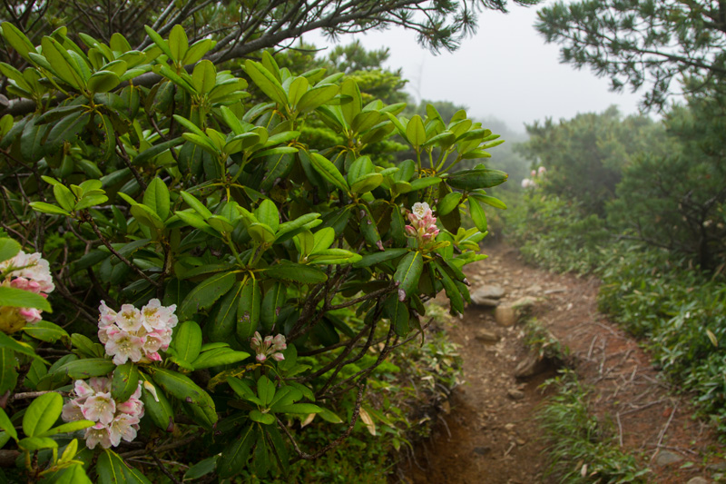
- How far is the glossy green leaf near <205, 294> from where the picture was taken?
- approx. 80.3 centimeters
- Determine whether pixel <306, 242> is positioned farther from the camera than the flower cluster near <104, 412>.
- yes
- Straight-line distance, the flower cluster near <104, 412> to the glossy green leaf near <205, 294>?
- approx. 21.8 centimeters
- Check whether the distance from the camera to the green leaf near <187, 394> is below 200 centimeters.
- yes
